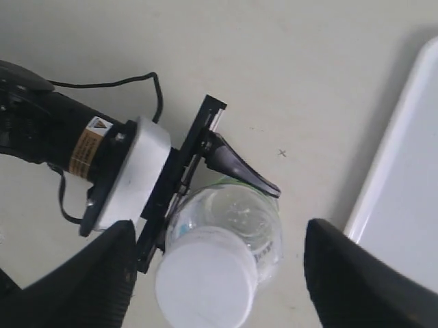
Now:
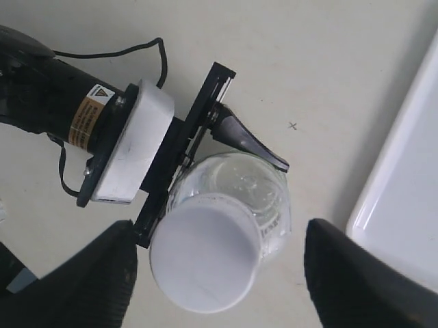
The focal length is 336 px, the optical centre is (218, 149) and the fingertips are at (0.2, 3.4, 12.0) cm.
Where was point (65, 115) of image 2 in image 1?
[65, 147]
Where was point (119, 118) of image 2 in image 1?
[119, 152]
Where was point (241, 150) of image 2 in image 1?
[234, 178]
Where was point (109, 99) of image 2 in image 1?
[107, 131]
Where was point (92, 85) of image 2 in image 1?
[91, 117]
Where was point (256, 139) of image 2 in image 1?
[248, 166]
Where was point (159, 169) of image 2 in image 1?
[157, 198]
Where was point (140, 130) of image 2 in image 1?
[140, 163]
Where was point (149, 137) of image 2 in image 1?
[148, 170]
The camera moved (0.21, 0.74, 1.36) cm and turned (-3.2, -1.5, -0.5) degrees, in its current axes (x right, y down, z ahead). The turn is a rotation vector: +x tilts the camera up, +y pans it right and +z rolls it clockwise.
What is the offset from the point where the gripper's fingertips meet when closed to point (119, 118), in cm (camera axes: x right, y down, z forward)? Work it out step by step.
Same point in image 1: (119, 152)
Lens distortion: small
With the camera's turn undone = (119, 152) rotated by (3.2, 1.5, 0.5) degrees = (128, 132)
Disparity in y = 132 − 118 = 14 px
Pixels from centre = 132 − 149 = -17 px
Depth = (focal length × move down − pixels from centre × move ahead) ÷ disparity = (336 × 0.74 − (-17) × 1.36) ÷ 14 = (248.64 − (-23.12)) ÷ 14 = 271.76 ÷ 14 = 19.4 cm
Right of the camera = (x − centre x) × depth ÷ focal length = (119 − 218) × 19.4 ÷ 336 = -5.7 cm
Down from the camera = (y − centre y) × depth ÷ focal length = (118 − 149) × 19.4 ÷ 336 = -1.8 cm
Offset = (right, down, depth) − fingertips = (-5.7, -1.8, 19.4) − (0.2, 3.4, 12.0) = (-5.9, -5.2, 7.4) cm
Between the fingers? no
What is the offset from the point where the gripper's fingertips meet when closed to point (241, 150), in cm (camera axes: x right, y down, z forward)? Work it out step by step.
Same point in image 1: (234, 178)
Lens distortion: small
With the camera's turn undone = (234, 178) rotated by (3.2, 1.5, 0.5) degrees = (243, 159)
Disparity in y = 159 − 150 = 9 px, too small to triangulate
Depth by eye ≈ 25.7 cm
Right of the camera = (x − centre x) × depth ÷ focal length = (241 − 218) × 25.7 ÷ 336 = 1.8 cm
Down from the camera = (y − centre y) × depth ÷ focal length = (150 − 149) × 25.7 ÷ 336 = 0.1 cm
Offset = (right, down, depth) − fingertips = (1.8, 0.1, 25.7) − (0.2, 3.4, 12.0) = (1.6, -3.3, 13.7) cm
Between the fingers? no
